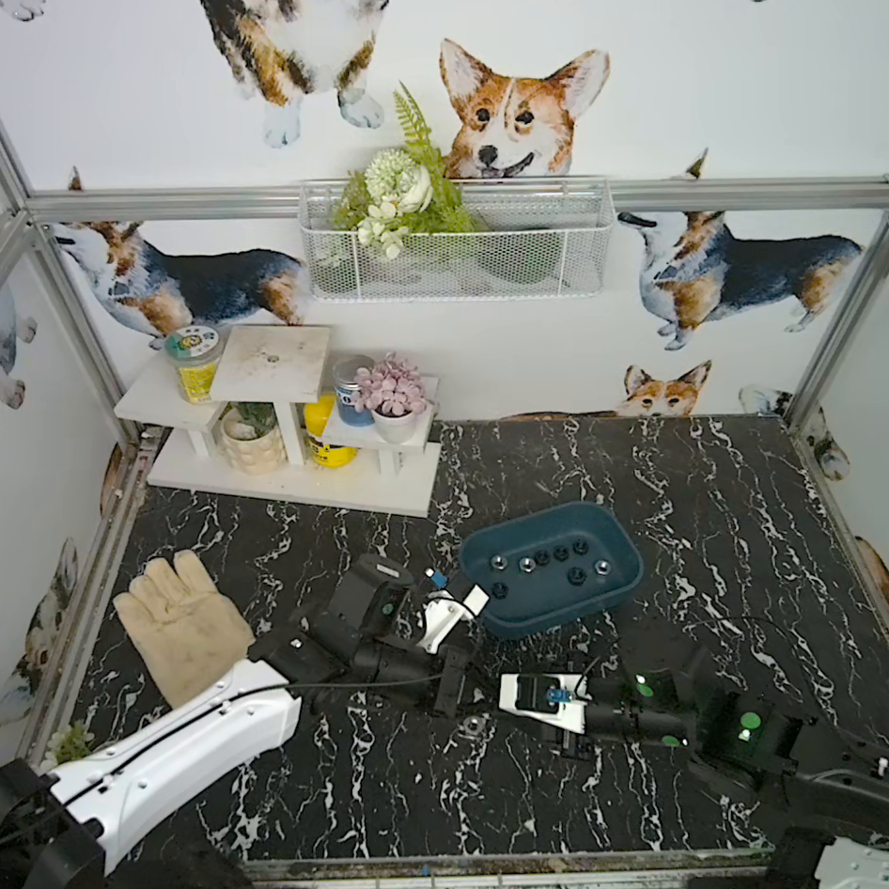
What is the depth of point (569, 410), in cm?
127.5
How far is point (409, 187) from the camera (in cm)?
78.4
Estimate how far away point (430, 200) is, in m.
0.788
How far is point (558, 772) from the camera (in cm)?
86.0
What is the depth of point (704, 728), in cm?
58.9
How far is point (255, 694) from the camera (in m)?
0.550
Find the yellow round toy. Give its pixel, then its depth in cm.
(318, 413), 106.5 cm
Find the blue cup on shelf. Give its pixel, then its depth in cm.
(345, 367), 98.5 cm
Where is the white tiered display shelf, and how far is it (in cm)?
(272, 430), 110.8 cm
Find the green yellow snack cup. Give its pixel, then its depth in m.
(195, 350), 0.995 m
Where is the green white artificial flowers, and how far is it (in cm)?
(406, 188), 78.7 cm
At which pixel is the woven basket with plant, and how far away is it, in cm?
(254, 443), 110.5 cm
